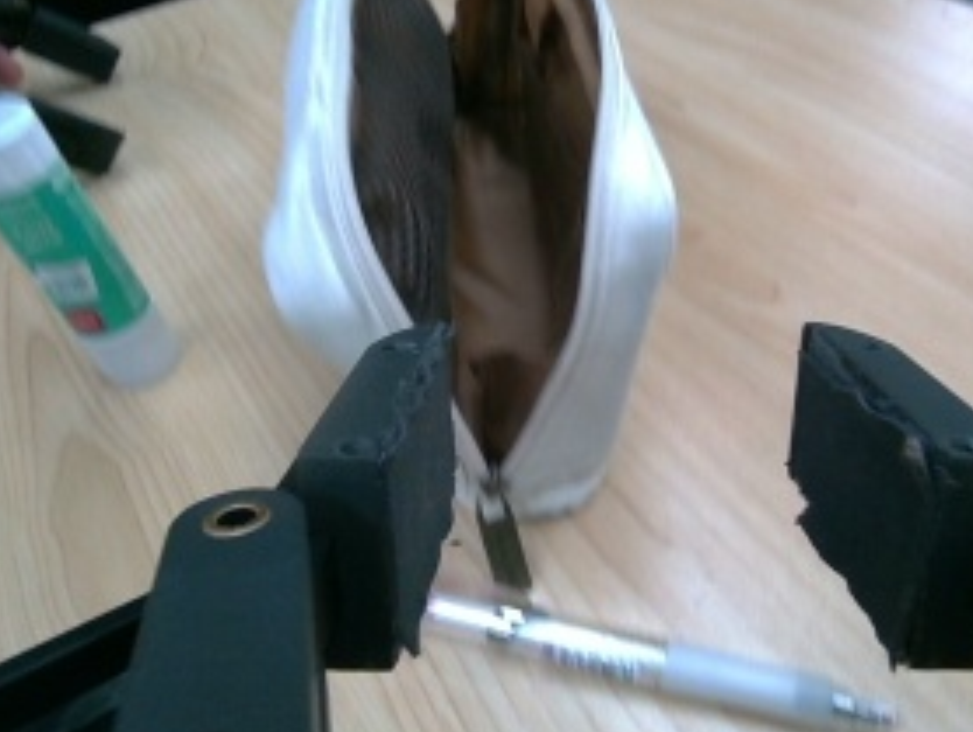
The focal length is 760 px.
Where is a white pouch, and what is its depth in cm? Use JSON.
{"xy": [477, 204], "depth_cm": 31.3}
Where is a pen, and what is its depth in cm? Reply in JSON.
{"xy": [782, 695], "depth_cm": 18.0}
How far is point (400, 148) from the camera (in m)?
0.201
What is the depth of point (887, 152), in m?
0.324
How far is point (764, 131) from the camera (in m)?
0.340
